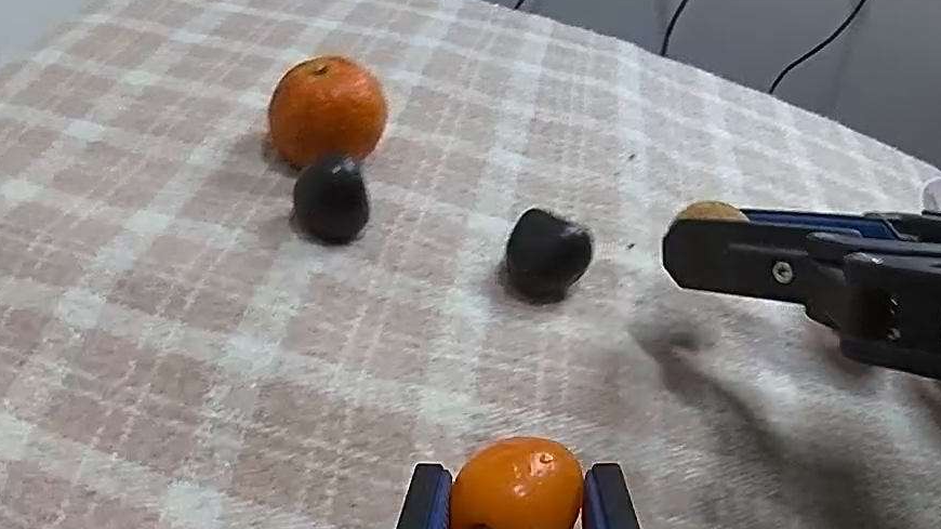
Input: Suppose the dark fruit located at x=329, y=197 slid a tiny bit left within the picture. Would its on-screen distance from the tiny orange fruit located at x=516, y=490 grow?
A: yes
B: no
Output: A: yes
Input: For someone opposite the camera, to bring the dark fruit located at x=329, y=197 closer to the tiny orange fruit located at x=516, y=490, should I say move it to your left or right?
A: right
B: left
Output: B: left
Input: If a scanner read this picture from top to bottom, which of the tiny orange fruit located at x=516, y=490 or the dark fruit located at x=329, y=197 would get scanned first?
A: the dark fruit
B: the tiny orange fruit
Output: A: the dark fruit
